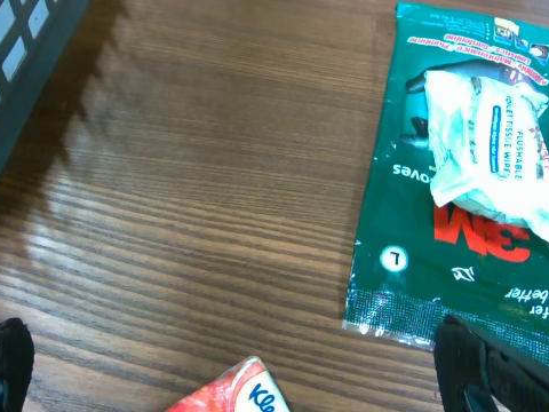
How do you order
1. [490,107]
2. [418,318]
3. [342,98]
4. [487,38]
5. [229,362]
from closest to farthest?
[229,362]
[418,318]
[490,107]
[342,98]
[487,38]

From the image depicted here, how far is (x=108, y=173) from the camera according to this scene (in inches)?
9.04

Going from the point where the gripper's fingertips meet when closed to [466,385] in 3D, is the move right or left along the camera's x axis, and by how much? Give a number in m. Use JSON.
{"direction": "right", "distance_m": 0.050}

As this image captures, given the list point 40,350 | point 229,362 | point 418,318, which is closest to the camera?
point 40,350

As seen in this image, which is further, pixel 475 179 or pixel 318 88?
pixel 318 88

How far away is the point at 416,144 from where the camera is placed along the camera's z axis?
0.861 feet

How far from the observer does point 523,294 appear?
0.220 meters

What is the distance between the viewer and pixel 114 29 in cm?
29.1

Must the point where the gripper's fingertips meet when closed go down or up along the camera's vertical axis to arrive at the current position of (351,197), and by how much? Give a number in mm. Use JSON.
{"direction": "up", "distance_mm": 40}

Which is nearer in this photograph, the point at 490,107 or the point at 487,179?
the point at 487,179

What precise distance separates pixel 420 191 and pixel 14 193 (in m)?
0.254

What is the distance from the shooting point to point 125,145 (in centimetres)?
24.1

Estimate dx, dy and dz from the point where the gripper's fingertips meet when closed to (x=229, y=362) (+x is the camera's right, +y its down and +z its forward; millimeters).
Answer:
(-14, 48, 97)

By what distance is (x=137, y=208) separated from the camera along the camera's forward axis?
22.2cm

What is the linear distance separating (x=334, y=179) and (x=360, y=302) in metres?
0.084

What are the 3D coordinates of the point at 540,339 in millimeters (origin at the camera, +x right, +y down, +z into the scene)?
(142, 72, 211)

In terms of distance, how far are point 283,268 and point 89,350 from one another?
0.371ft

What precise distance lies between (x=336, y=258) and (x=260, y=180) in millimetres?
70

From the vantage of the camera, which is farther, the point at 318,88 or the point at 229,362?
the point at 318,88

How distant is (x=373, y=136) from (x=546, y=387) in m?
0.228

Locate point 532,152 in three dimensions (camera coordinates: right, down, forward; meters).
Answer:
(0.148, -0.031, 0.226)

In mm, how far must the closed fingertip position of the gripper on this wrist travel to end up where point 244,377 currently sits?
100

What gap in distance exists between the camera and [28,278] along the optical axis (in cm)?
19.3

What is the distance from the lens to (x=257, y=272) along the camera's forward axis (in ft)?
0.710

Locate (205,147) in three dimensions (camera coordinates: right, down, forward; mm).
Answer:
(-48, -40, 251)

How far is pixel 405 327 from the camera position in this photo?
0.690ft

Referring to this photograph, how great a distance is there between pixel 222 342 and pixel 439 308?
12.2 centimetres
